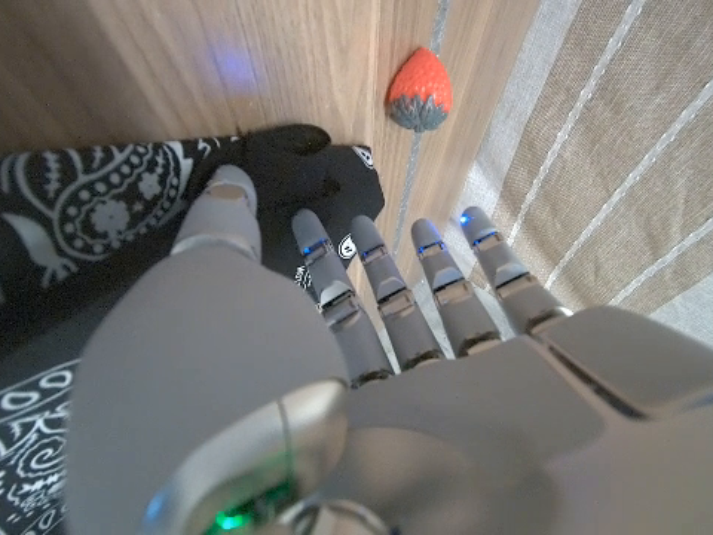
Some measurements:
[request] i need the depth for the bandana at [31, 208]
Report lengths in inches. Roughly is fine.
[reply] 3
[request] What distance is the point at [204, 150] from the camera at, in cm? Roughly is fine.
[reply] 13
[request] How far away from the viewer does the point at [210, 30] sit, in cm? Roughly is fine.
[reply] 11
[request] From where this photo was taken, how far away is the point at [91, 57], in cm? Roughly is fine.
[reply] 9
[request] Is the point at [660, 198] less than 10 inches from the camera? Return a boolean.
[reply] false
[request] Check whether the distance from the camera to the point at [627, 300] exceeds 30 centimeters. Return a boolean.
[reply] true
